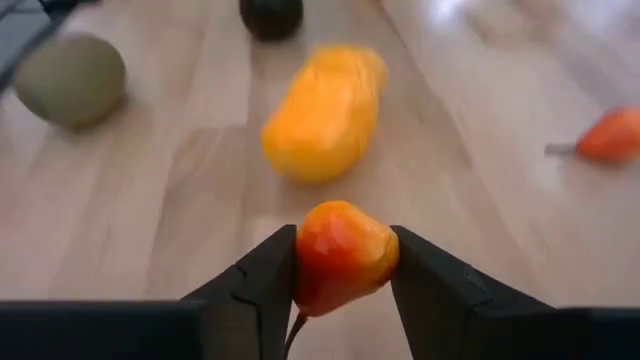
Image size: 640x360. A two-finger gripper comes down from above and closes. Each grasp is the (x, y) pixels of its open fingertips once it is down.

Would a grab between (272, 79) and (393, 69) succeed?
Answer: No

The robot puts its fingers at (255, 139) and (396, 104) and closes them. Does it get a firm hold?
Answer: Yes

